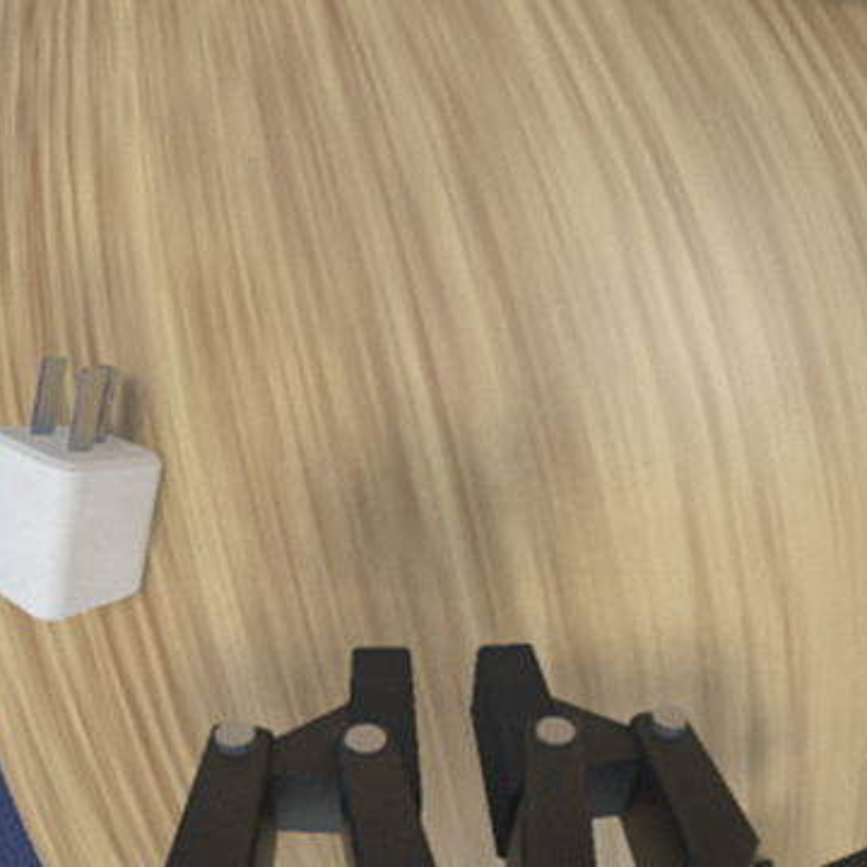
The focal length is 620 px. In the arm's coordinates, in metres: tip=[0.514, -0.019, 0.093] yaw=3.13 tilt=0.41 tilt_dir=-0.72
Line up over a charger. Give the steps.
Charger: at (66, 502)
Going straight down, the gripper lands at: (473, 622)
Error right in the picture ~ -0.072 m
Error up in the picture ~ 0.024 m
Picture right, in the arm's axes = (cos(yaw), sin(yaw)) = (cos(3.13), sin(3.13)) = (-1.000, 0.012)
Picture up, in the arm's axes = (-sin(yaw), cos(yaw)) = (-0.012, -1.000)
Move = error right * picture right + error up * picture up = -0.072 * (-1.000, 0.012) + 0.024 * (-0.012, -1.000) = (0.072, -0.025) m
Goal = tip + move = (0.514, -0.019) + (0.072, -0.025) = (0.586, -0.044) m
Length of the move = sqrt(0.072**2 + (-0.025)**2) = 0.076 m
Lined up before moving (within 0.02 m)? 0.076 >= 0.02, so no
